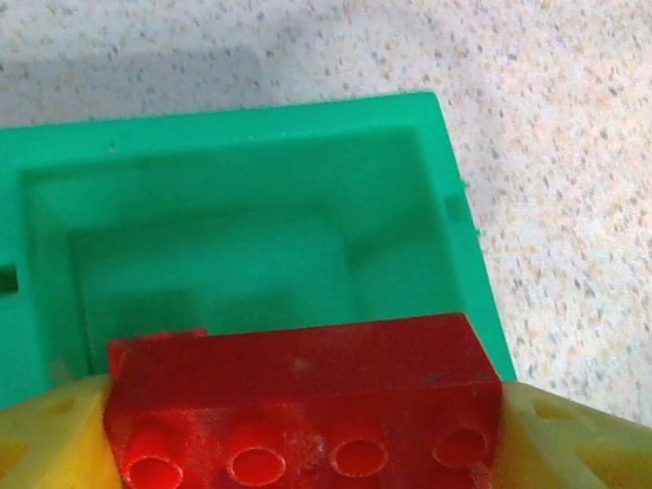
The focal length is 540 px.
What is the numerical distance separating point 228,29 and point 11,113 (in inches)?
3.67

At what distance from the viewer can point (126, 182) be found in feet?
0.484

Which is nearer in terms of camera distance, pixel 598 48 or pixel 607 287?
pixel 607 287

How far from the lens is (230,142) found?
0.442 feet

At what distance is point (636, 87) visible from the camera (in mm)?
281

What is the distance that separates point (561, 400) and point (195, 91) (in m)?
0.180

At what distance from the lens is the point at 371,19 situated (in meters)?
0.245

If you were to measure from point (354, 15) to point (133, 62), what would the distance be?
102 mm

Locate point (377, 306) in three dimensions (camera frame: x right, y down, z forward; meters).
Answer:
(0.018, 0.022, 0.199)

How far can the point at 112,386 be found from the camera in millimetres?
87

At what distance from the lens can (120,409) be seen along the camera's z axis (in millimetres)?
82

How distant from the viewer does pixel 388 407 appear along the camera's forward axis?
86 mm

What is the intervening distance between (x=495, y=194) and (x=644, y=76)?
0.391ft

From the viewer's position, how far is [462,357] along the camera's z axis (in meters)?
0.090

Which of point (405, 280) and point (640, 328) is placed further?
point (640, 328)

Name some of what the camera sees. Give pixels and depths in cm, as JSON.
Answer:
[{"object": "red lego", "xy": [303, 398], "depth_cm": 8.4}]

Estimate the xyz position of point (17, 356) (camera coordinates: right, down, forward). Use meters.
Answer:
(-0.065, 0.023, 0.110)

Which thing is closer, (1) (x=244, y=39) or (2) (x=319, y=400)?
(2) (x=319, y=400)
